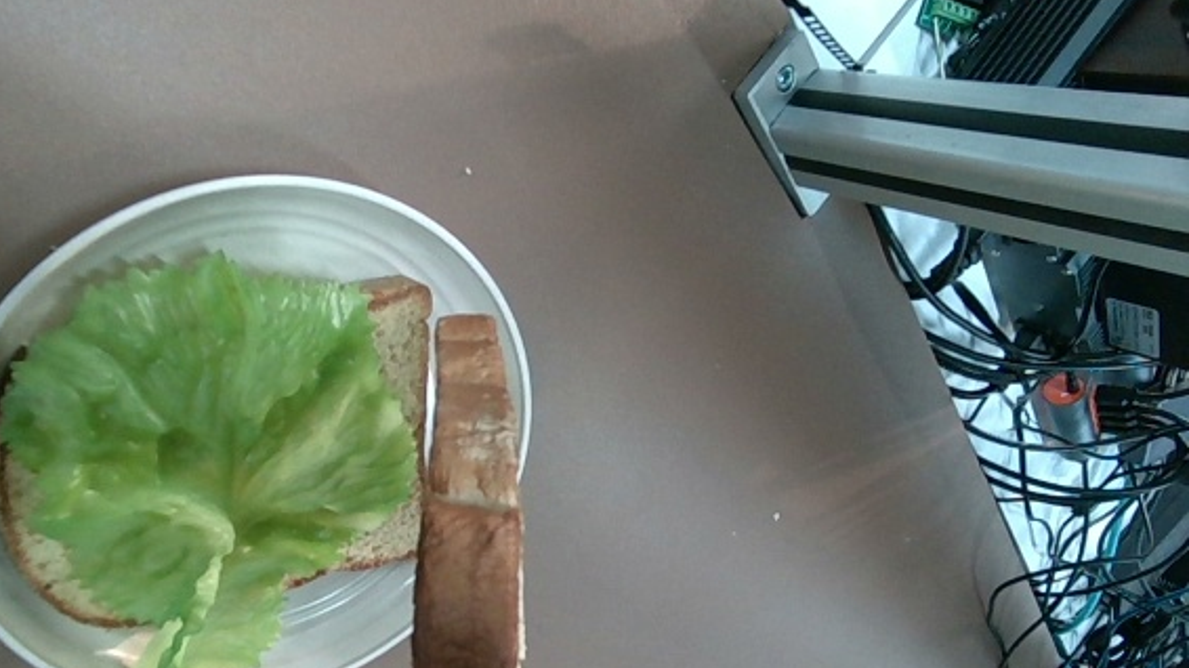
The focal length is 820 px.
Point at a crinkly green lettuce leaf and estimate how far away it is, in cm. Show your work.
Position in the image: (211, 433)
Edge pixels: (45, 533), (400, 410)
Size in pixels = √((400 − 45)² + (533 − 410)²) = 376 px
Real size ≈ 11.4 cm
Distance from the camera = focal length × real size ÷ size in pixels = 820 × 11.4 ÷ 376 = 24.9 cm
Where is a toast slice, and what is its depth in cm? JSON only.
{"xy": [398, 301], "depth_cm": 29.3}
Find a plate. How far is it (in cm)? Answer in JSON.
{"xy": [318, 227], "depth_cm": 26.9}
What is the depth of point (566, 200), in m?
0.334
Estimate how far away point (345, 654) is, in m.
0.341
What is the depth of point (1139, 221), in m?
0.258
